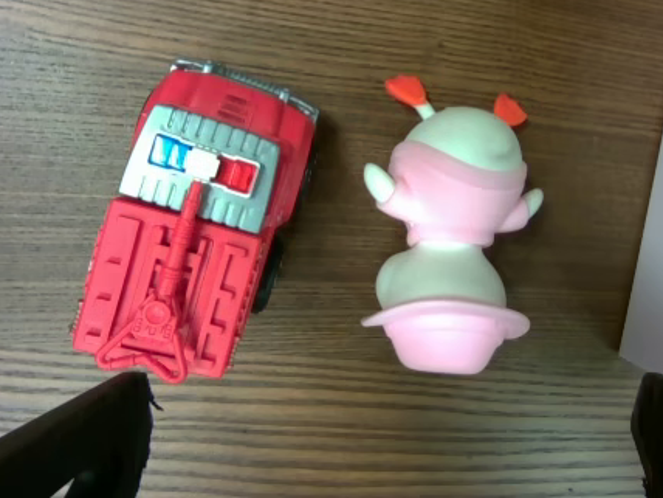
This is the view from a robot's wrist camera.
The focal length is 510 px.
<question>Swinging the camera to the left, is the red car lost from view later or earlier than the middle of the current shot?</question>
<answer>later</answer>
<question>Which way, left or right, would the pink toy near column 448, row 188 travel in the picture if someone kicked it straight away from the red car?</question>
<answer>right</answer>
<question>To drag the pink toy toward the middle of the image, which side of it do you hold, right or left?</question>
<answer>left</answer>
